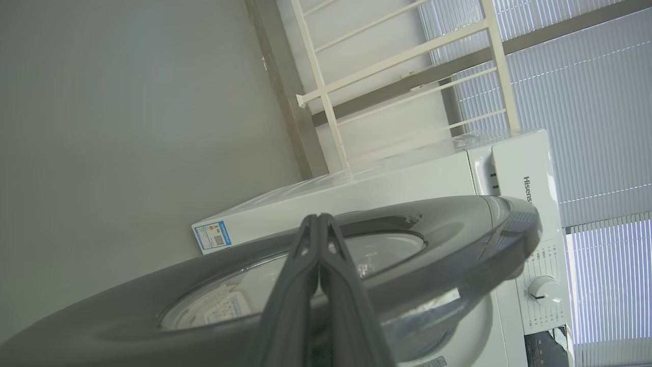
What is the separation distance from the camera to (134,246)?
523mm

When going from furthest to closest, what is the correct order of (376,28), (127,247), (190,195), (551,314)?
(376,28)
(190,195)
(127,247)
(551,314)

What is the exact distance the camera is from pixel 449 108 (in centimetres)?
104.7

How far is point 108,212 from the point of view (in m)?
0.493

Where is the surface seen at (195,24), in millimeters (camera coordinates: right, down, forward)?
(-448, -539, 841)

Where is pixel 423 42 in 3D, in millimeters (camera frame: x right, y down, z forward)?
(401, -558, 993)

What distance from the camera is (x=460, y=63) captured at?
3.231ft

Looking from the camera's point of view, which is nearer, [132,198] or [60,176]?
[60,176]

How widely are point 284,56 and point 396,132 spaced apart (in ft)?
2.118

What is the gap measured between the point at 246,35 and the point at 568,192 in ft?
5.141

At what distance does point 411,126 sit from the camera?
43.84 inches

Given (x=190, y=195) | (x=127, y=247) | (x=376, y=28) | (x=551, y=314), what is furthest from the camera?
(x=376, y=28)

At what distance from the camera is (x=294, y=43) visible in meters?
1.213

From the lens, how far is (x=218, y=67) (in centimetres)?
89.8

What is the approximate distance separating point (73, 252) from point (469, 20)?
1.349 m

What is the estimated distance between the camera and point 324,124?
1.228 m

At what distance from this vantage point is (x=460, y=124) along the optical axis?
3.412 ft

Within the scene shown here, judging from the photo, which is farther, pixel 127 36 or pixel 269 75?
pixel 269 75

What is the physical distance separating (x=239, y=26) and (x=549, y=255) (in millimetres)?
1298

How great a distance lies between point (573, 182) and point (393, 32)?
3.199 ft

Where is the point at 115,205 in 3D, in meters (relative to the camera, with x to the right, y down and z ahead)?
(-0.438, 0.055, 0.507)

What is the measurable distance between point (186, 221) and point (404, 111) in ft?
3.117

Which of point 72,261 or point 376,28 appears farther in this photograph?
point 376,28
